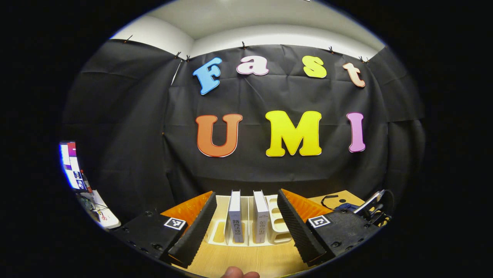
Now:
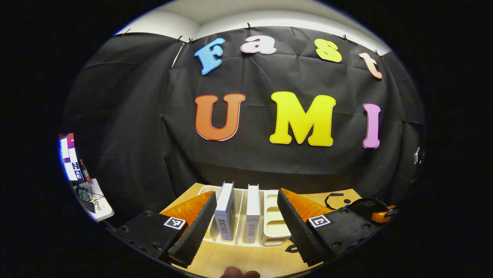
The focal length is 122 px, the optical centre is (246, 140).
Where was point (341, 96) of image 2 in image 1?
[326, 110]
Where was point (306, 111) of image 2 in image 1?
[295, 126]
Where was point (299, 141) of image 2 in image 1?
[291, 153]
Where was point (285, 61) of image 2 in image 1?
[277, 81]
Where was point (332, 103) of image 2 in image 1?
[318, 117]
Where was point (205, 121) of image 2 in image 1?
[207, 140]
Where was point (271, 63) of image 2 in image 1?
[264, 84]
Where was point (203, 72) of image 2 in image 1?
[202, 93]
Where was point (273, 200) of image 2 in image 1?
[274, 203]
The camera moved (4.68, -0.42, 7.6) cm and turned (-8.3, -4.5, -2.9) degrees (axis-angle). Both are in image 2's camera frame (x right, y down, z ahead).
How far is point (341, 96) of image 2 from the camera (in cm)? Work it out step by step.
Match in image 1: (326, 110)
Lens distortion: too large to triangulate
Depth ≈ 46.2 cm
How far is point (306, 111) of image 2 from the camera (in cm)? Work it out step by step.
Match in image 1: (295, 126)
Lens distortion: too large to triangulate
Depth ≈ 52.3 cm
